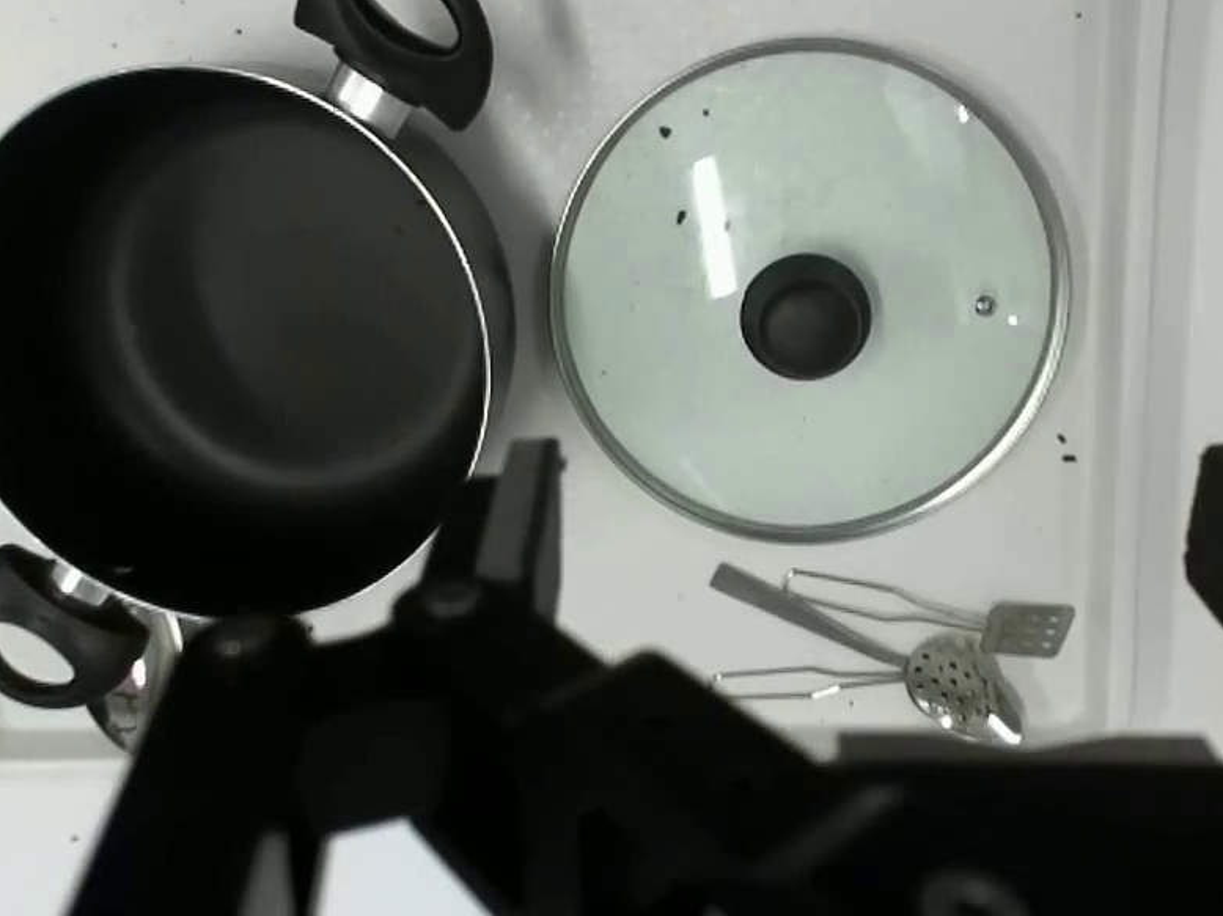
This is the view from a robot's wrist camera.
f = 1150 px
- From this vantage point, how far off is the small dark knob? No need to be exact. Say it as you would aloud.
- five hundred four millimetres
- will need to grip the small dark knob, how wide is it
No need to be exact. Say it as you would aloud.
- fifty-six millimetres
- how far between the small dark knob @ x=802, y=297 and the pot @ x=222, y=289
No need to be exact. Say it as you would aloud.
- two hundred ninety-nine millimetres
